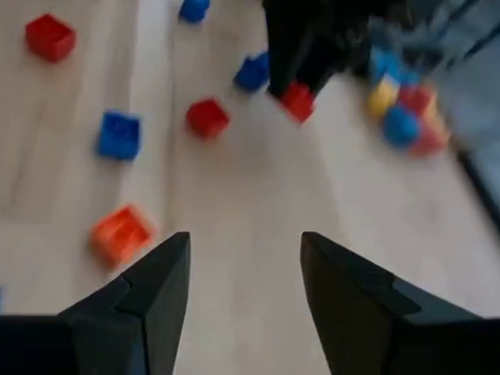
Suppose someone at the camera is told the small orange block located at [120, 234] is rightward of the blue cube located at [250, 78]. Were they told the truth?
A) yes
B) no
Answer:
B
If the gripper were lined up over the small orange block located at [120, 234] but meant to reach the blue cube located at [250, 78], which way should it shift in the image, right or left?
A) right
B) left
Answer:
A
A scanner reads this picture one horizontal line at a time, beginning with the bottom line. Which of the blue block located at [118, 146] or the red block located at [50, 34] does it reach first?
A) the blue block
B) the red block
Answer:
A
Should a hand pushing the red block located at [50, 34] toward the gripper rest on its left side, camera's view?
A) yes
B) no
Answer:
A
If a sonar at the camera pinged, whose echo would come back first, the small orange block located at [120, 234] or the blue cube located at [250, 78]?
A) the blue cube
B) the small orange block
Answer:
B
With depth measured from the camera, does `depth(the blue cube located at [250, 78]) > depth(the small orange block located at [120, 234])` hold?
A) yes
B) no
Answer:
A
